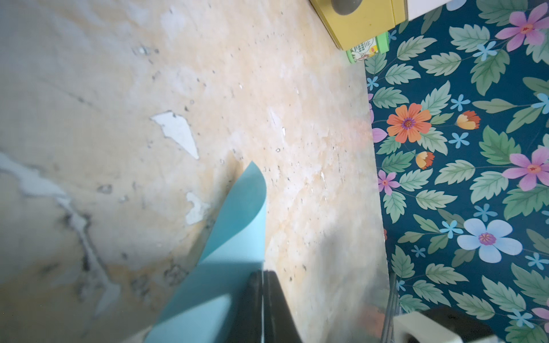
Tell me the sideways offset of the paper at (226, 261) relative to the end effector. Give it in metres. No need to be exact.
Left 0.02 m
